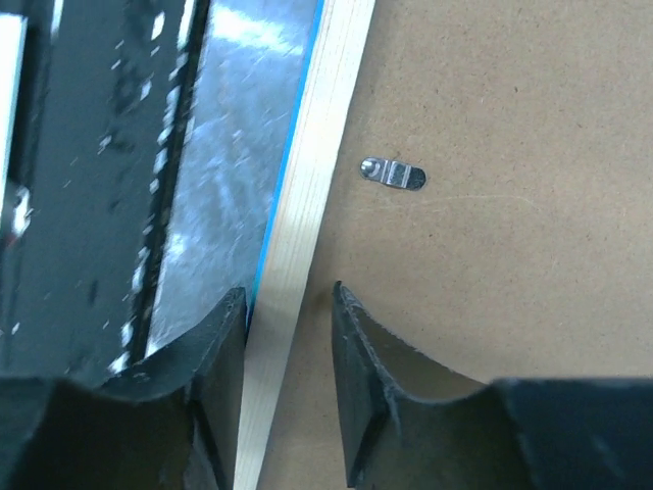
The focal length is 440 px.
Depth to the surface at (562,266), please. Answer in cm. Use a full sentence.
The z-distance from the camera to the surface at (562,266) is 16.4cm.
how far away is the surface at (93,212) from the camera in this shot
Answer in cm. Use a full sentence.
Seen from the camera, the surface at (93,212) lies at a depth of 14.1cm.
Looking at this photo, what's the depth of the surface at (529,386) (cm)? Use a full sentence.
The distance from the camera to the surface at (529,386) comes out to 3.5cm.
